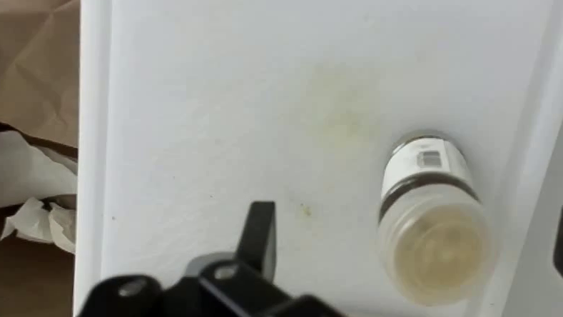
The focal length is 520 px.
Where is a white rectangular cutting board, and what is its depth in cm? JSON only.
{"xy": [303, 31], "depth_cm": 29.6}
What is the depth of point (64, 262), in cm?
66.6
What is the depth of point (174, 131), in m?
0.33
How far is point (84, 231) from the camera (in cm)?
36.3
